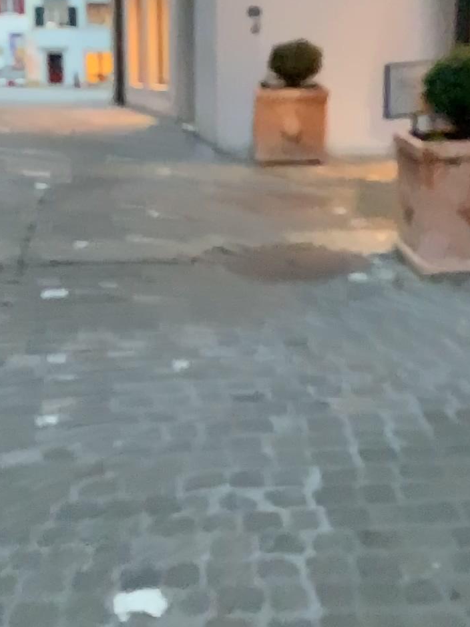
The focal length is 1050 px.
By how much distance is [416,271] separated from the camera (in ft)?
14.7

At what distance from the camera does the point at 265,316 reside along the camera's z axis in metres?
3.94

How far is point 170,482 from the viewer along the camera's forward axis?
8.71ft

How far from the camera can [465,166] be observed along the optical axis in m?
4.33

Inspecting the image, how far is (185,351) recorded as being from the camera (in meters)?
3.57

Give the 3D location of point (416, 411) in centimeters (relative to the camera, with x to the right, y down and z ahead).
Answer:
(52, 28, 304)

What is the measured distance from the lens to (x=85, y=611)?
6.96ft

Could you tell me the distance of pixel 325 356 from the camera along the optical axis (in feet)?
11.5

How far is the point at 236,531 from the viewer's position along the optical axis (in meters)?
2.42

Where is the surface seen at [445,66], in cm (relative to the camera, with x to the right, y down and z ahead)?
(91, -107, 455)

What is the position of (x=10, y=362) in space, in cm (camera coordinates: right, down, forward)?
(-75, 16, 350)

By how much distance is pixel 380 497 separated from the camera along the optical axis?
8.42ft
